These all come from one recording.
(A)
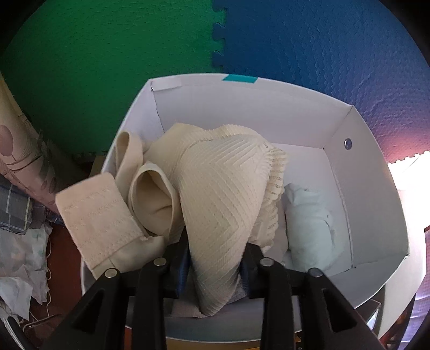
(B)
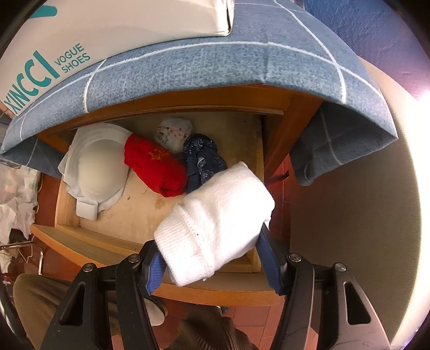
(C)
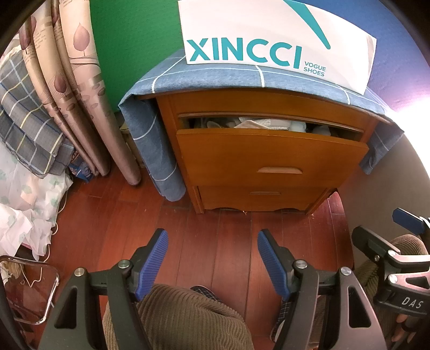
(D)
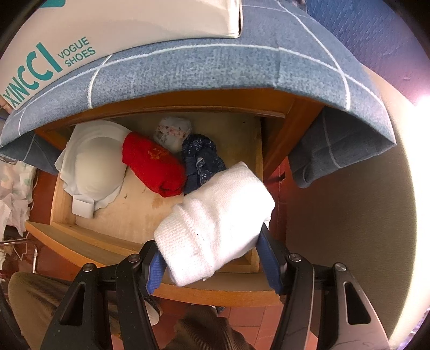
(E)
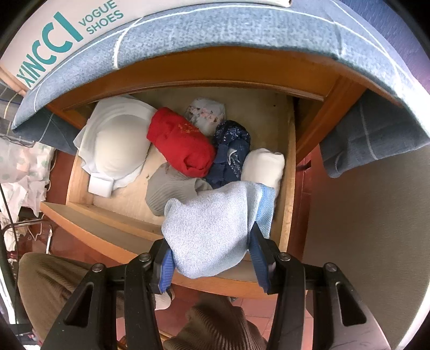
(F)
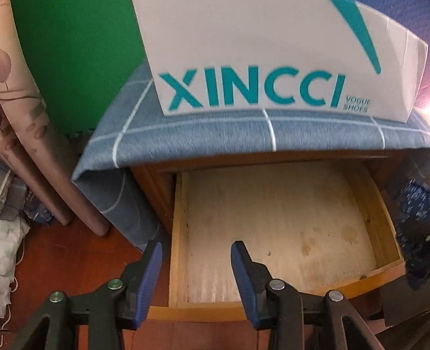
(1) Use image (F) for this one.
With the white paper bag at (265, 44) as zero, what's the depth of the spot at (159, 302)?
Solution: About 33.8 cm.
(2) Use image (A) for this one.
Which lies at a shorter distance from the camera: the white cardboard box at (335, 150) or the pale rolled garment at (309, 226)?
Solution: The pale rolled garment.
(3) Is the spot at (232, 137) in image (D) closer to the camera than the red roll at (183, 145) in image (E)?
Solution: Nope.
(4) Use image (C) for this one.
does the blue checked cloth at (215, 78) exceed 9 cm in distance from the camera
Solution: Yep.
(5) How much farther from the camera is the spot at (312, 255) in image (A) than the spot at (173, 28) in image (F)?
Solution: 2.1 cm.
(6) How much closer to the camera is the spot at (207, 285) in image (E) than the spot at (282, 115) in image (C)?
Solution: 13.5 cm.
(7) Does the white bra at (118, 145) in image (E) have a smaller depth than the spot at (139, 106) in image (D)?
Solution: Nope.
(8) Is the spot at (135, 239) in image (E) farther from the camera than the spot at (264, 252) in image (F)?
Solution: Nope.
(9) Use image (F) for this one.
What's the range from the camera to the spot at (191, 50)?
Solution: About 13.1 cm.
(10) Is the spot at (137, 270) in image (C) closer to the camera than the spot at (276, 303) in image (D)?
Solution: Yep.
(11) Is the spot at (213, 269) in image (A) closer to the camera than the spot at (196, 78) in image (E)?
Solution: Yep.
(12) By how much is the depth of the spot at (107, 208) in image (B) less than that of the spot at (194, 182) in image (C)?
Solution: 10.5 cm.
